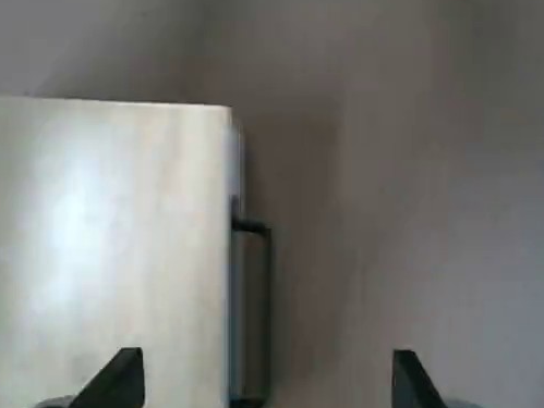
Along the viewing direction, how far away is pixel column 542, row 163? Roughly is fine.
Estimated at 486 millimeters.
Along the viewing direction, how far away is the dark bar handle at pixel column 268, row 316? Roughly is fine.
Estimated at 504 millimeters.
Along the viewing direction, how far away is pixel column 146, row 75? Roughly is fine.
Estimated at 478 millimeters.
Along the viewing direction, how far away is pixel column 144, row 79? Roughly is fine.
Estimated at 479 millimeters.
